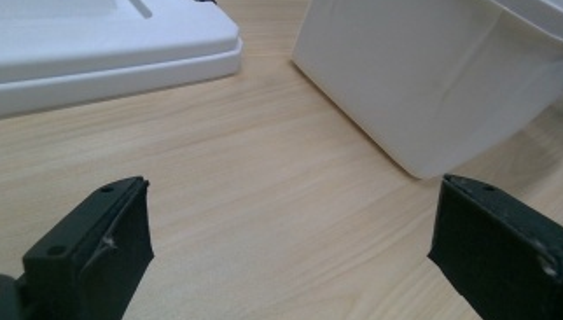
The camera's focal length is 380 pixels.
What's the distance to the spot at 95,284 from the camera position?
about 66 millimetres

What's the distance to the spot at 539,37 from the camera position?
about 199 millimetres

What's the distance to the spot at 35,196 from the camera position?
about 175 millimetres

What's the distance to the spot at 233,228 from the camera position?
about 204 millimetres

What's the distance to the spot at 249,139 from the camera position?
about 258 millimetres

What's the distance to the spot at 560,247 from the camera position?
about 67 millimetres

